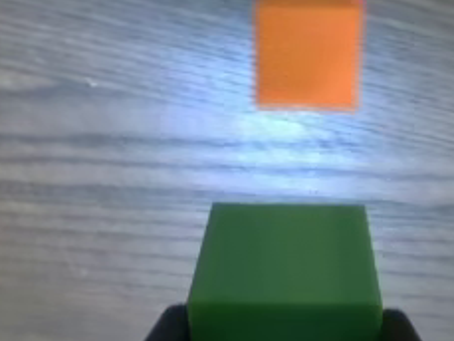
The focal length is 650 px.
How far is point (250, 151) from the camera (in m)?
0.25
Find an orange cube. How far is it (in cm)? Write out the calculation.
Position in the image: (308, 50)
Endpoints: (257, 47), (360, 50)
Span in pixels = sqrt((360 - 257)**2 + (50 - 47)**2) = 103 px
Actual span ~ 2.5 cm
Depth = focal length * actual span / span in pixels = 650 * 2.5 / 103 = 15.8 cm
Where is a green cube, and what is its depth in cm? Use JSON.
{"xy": [284, 316], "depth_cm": 8.6}
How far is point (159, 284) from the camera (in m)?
0.27
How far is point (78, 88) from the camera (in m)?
0.24
